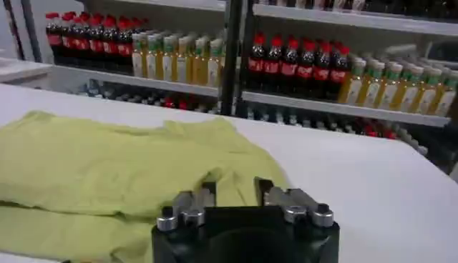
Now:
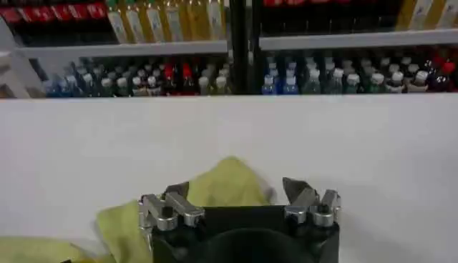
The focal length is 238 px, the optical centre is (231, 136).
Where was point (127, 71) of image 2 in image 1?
[132, 98]
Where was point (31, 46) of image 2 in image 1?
[61, 65]
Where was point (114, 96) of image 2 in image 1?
hidden
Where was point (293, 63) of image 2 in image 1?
[267, 115]
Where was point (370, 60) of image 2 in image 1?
[323, 122]
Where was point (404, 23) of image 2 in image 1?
[342, 99]
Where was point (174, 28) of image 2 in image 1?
[180, 73]
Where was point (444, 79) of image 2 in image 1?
hidden
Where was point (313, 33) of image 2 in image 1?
[281, 94]
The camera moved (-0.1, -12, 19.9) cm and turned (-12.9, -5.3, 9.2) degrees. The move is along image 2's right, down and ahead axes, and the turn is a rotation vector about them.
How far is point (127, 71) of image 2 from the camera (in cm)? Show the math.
In image 1: (132, 98)
Lens distortion: small
Without the rotation = (132, 98) rotated by (12.9, 5.3, -9.2) degrees = (143, 58)
Disparity in x = 143 - 127 = 16 px
Pixels from centre = 143 - 231 = -88 px
Depth = (focal length × move right - pixels from centre × move ahead) / disparity = (238 × (-0.1) - (-88) × 19.9) / 16 = (-23.8 - (-1751.2)) / 16 = 1727.4 / 16 = 108.0 cm
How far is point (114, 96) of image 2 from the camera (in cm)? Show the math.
In image 1: hidden, so can't triangulate
Depth by eye ≈ 101.4 cm
